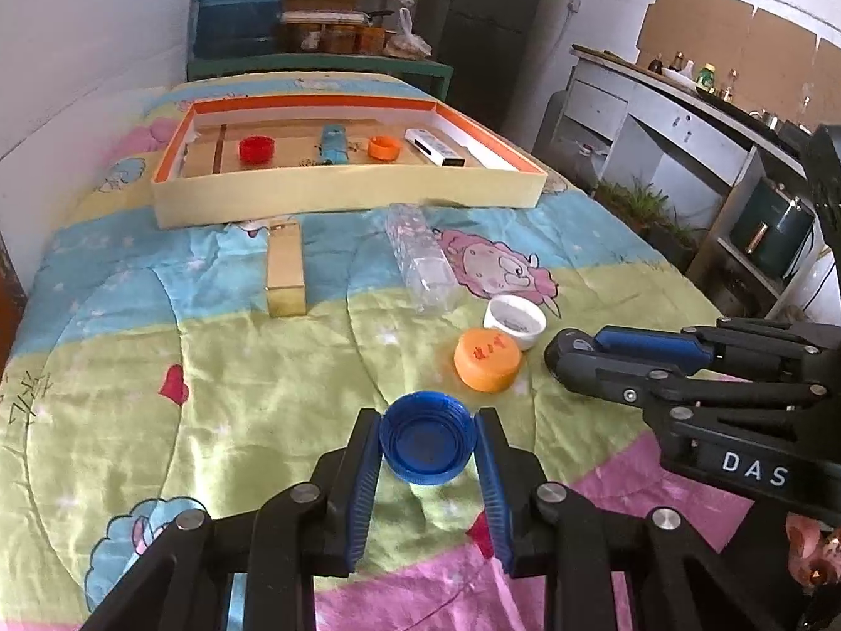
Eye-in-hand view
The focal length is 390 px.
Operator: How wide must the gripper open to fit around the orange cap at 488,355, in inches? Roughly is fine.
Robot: 1 in
